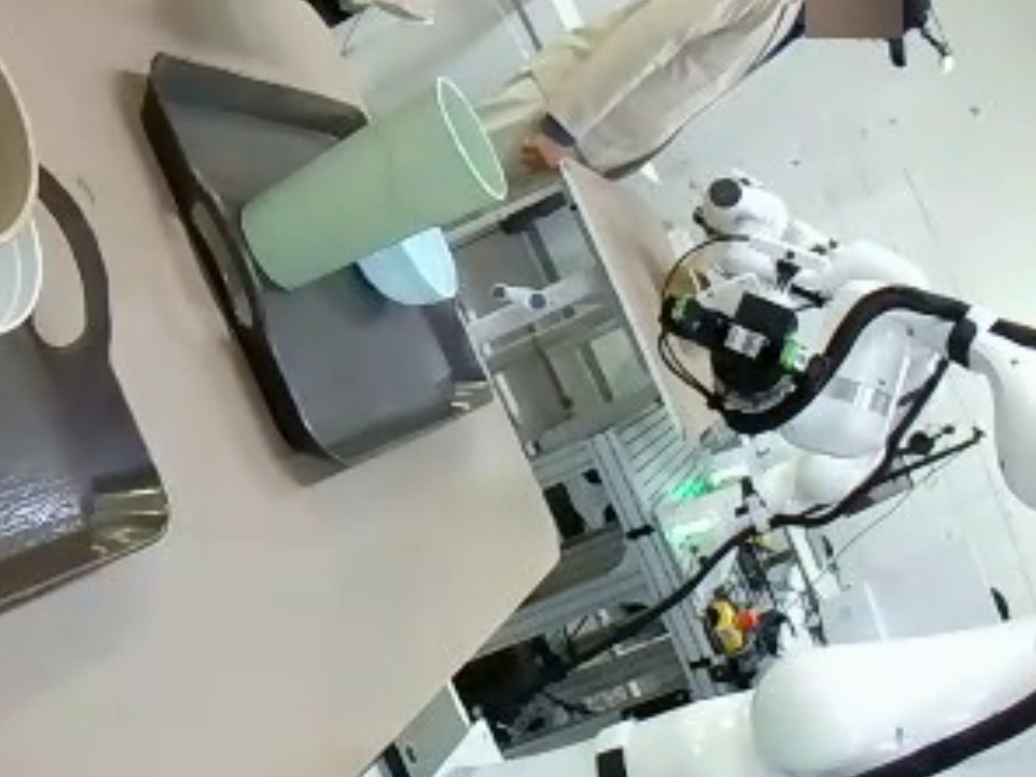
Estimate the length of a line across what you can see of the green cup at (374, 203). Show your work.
True size ≈ 7.3 cm
Opposite edges: (343, 141), (395, 244)
Apparent size = sqrt((395 - 343)^2 + (244 - 141)^2) = 115 px
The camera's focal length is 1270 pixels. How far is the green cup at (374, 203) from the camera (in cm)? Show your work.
Distance = focal length * true size / apparent size = 1270 * 7.3 / 115 = 80.6 cm
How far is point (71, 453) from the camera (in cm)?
56.0
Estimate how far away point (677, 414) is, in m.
2.633
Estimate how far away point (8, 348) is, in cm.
54.8
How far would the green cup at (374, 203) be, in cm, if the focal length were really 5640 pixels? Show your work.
Distance = focal length * true size / apparent size = 5640 * 7.3 / 115 = 358.0 cm
